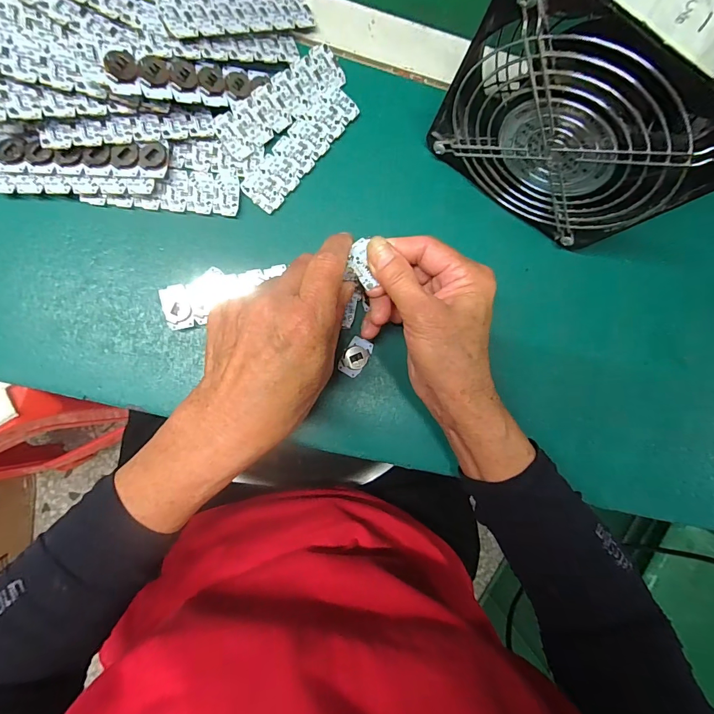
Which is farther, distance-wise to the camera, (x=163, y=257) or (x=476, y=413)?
(x=163, y=257)

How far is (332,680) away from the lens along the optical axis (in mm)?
196

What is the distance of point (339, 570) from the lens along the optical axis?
293 millimetres

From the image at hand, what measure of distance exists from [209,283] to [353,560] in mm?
239

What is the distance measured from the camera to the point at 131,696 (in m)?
0.194

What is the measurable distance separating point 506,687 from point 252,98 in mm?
401

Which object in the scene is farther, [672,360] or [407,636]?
[672,360]

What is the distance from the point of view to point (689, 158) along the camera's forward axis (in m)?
0.190

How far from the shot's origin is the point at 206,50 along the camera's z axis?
0.846ft

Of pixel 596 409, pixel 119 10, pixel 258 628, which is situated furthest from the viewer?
pixel 596 409

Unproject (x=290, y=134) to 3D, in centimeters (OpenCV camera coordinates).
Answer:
(-4.9, -16.4, 28.4)

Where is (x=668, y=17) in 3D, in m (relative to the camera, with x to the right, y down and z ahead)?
(0.130, -0.142, 0.161)

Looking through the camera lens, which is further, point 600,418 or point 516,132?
point 600,418

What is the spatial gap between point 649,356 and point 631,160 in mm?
173

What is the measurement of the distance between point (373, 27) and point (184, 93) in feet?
0.511

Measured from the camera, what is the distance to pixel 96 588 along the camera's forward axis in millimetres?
209

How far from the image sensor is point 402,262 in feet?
0.750

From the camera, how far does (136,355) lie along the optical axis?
10.79 inches

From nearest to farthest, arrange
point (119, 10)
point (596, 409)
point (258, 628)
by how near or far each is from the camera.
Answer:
1. point (258, 628)
2. point (119, 10)
3. point (596, 409)

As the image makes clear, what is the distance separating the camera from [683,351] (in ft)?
1.042

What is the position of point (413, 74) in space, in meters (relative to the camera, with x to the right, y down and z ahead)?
(0.044, -0.223, 0.303)

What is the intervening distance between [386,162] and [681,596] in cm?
124.4

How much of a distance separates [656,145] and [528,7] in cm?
9.1
